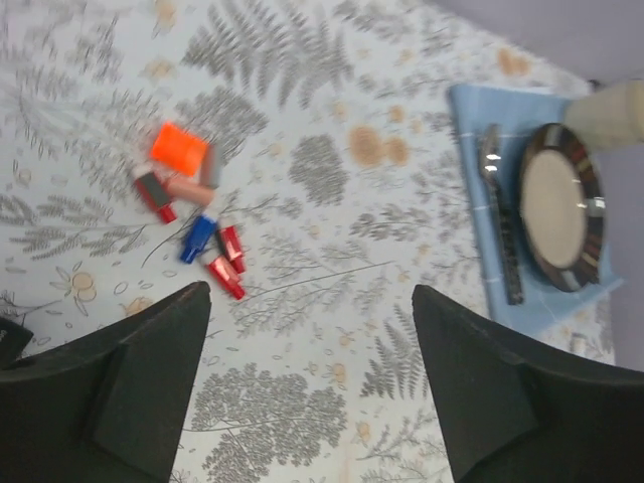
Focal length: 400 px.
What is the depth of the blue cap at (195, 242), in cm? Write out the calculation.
Real size ≈ 3.3 cm
Endpoints: (186, 261), (209, 218)
Size in pixels = sqrt((209 - 186)^2 + (261 - 218)^2) = 49 px
Depth = focal length * real size / size in pixels = 400 * 3.3 / 49 = 26.9 cm
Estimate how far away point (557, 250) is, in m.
0.522
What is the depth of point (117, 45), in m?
0.254
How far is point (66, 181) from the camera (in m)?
0.233
